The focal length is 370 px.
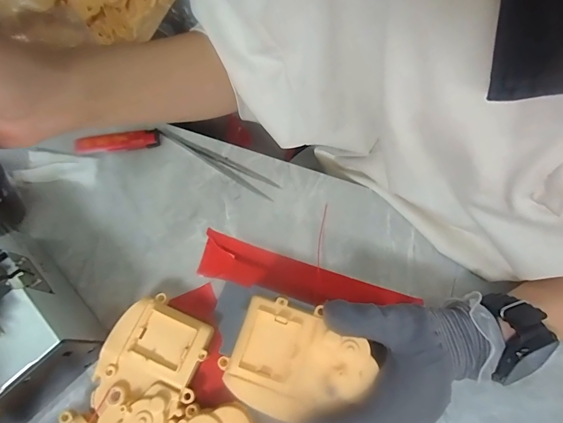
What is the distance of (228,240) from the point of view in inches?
13.12

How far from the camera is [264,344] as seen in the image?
248mm

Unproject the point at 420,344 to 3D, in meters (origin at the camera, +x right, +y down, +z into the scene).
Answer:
(0.092, 0.088, 0.244)

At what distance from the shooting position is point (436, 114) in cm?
23.4

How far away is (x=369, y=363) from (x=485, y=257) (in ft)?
0.495

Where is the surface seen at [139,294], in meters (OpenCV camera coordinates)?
(-0.123, 0.072, 0.318)

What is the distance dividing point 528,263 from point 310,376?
18.8 cm

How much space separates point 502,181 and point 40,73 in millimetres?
267

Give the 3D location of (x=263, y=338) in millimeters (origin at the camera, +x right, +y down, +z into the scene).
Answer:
(-12, 86, 249)

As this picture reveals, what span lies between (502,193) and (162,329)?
10.22 inches

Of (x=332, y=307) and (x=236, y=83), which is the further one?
(x=236, y=83)

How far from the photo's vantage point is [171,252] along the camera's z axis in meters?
0.331

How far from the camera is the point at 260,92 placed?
0.304 metres

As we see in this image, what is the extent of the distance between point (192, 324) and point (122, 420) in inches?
2.99

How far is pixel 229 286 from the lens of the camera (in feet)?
1.023

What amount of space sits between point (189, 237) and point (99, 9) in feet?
1.924

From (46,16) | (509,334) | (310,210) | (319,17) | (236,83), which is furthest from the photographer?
(46,16)

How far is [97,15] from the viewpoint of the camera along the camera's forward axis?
0.684 meters

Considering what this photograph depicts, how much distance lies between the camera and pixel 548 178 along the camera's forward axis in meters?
0.217

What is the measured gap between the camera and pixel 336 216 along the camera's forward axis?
1.121 ft

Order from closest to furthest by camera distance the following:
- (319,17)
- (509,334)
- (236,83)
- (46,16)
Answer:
(319,17) < (509,334) < (236,83) < (46,16)

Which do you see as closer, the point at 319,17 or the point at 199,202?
the point at 319,17

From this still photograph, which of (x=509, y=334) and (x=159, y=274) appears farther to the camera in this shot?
(x=159, y=274)
